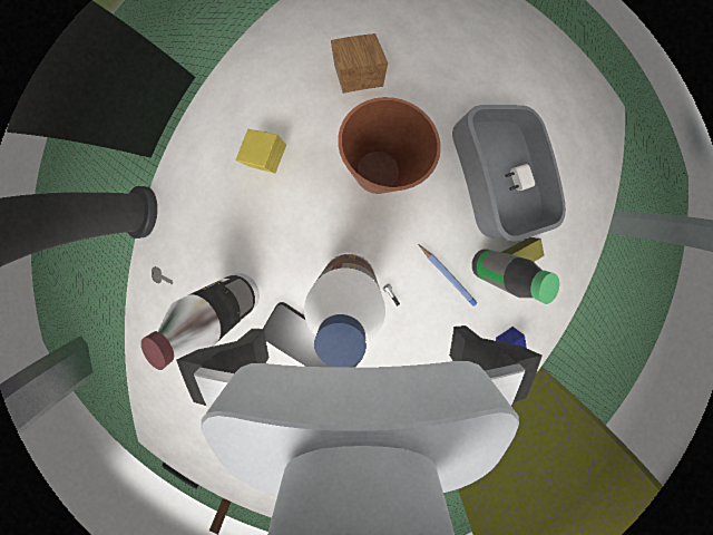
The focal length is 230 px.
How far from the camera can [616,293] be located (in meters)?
1.021

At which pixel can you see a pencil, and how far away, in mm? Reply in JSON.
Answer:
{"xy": [449, 275], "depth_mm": 290}

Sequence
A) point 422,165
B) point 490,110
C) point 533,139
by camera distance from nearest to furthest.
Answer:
1. point 422,165
2. point 490,110
3. point 533,139

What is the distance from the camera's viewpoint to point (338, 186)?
27.7 cm

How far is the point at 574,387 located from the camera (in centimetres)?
117.3

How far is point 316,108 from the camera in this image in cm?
25.7

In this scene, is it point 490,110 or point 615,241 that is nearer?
point 490,110

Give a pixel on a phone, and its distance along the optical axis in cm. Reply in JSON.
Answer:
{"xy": [293, 336], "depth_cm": 30.6}

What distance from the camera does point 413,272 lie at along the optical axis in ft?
0.976

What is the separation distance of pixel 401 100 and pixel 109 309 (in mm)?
2155

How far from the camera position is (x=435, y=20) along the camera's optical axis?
21.8cm

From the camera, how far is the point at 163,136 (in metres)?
0.846

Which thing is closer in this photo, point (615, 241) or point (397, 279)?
point (397, 279)

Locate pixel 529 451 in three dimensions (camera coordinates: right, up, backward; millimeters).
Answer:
(834, -887, -652)

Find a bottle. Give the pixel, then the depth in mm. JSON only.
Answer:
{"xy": [344, 299], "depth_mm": 153}

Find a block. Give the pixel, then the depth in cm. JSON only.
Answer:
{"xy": [261, 151], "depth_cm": 22.9}

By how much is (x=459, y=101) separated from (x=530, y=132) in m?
0.117

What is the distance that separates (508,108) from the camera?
0.206 m

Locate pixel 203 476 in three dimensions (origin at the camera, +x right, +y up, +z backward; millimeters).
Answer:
(-501, -683, -426)

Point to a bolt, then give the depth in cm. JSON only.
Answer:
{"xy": [391, 293], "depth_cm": 29.4}

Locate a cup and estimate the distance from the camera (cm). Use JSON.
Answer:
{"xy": [389, 145], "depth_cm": 24.1}

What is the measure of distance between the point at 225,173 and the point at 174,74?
1.196m

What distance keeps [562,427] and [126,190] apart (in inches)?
105.14
